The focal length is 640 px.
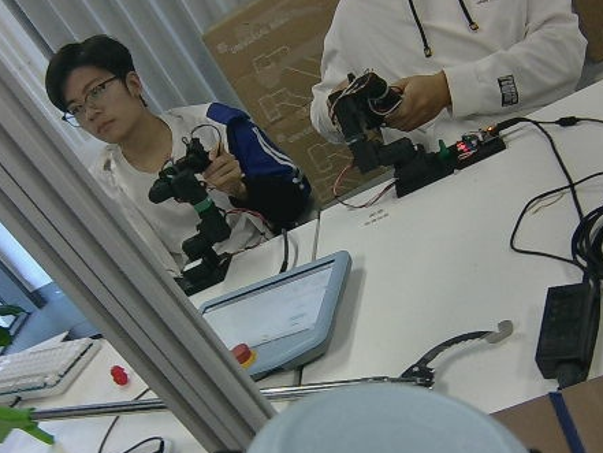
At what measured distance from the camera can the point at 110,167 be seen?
1.53 m

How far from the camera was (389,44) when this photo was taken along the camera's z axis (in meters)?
1.39

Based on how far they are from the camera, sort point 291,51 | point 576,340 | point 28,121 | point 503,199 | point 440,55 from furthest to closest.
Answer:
point 291,51, point 440,55, point 503,199, point 576,340, point 28,121

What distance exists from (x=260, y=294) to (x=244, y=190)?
484 mm

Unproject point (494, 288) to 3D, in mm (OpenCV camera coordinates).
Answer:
(237, 76, 771)

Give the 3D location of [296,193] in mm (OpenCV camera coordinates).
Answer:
(-13, -78, 1524)

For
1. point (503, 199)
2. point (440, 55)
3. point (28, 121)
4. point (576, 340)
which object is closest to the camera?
point (28, 121)

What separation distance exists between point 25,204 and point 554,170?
73.6 cm

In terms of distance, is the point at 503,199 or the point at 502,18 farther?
the point at 502,18

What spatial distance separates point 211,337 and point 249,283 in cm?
63.0

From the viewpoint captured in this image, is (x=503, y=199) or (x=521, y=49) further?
(x=521, y=49)

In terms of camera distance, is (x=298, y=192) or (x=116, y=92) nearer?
(x=116, y=92)

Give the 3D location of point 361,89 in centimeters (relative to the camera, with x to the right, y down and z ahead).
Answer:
(10.6, -24.0, 112.3)

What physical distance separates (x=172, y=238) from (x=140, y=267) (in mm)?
1090

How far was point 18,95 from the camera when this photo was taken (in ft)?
1.33

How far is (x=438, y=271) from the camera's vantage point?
33.85 inches

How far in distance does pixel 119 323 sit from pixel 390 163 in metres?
0.72

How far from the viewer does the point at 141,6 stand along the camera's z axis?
3.19 m

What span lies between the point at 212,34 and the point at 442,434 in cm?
281.5

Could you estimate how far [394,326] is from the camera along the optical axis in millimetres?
811

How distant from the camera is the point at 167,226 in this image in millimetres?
1513

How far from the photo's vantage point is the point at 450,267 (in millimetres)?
854

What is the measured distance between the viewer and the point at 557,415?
48.5 centimetres
